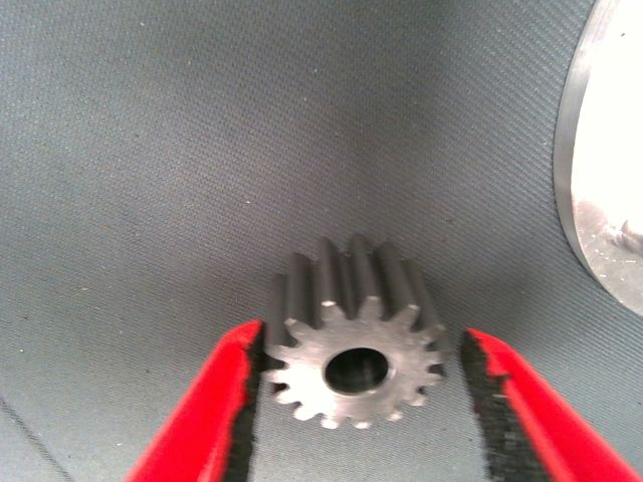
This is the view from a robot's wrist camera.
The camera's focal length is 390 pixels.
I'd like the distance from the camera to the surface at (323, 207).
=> 90 mm
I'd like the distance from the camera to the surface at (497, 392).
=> 75 mm
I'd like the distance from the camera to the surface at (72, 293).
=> 98 mm
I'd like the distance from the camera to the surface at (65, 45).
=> 70 mm
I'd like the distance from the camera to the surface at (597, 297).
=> 110 mm
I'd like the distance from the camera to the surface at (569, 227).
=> 91 mm
